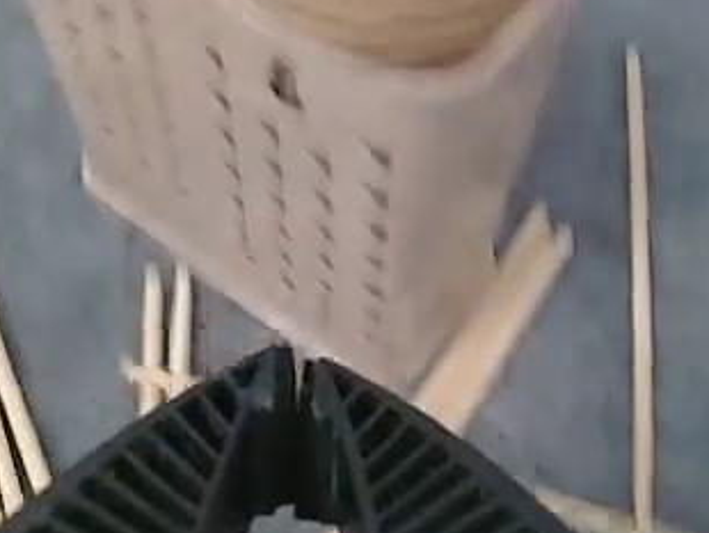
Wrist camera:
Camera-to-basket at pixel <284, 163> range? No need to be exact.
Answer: It's roughly 10 inches from the lens.
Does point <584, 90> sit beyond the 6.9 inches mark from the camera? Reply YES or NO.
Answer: YES.
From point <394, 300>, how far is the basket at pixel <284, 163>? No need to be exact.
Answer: ~2 inches
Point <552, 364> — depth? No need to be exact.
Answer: Depth: 13 inches.
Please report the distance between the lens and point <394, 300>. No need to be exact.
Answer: Roughly 11 inches.
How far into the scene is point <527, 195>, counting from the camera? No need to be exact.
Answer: It's 14 inches away.
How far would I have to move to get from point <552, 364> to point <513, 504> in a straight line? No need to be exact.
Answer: They're about 9 inches apart.
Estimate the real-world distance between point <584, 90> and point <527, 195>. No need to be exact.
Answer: About 2 inches apart.
